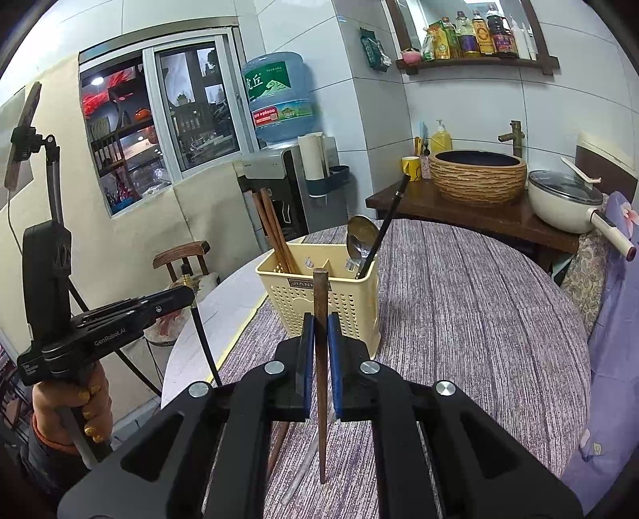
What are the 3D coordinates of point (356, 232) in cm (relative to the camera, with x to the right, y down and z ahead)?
(4.0, -2.8, 26.9)

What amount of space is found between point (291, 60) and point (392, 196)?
2.217 ft

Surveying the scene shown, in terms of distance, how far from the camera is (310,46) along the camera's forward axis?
74.2cm

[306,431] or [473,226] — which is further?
[473,226]

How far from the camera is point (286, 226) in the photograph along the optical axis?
3.473 feet

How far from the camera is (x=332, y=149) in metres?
0.962

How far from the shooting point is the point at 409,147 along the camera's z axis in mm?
1057

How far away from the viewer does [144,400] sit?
0.846m

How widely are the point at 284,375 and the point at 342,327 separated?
23.4 cm

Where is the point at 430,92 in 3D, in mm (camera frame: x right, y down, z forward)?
(510, -768, 862)

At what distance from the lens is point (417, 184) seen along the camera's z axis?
96.9cm

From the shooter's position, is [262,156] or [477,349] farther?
[262,156]

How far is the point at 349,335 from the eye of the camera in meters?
0.302

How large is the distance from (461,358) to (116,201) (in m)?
1.281

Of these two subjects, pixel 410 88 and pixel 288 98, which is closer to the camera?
pixel 288 98

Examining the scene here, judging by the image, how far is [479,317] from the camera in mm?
329

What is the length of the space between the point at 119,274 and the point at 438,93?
5.161ft

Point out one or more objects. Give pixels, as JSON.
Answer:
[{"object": "brown chopstick", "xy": [320, 399]}]
